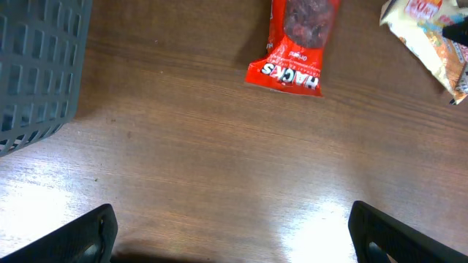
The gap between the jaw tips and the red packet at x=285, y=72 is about 28 centimetres.
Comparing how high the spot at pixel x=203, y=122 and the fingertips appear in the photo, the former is higher.
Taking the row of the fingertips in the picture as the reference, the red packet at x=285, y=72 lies above it.
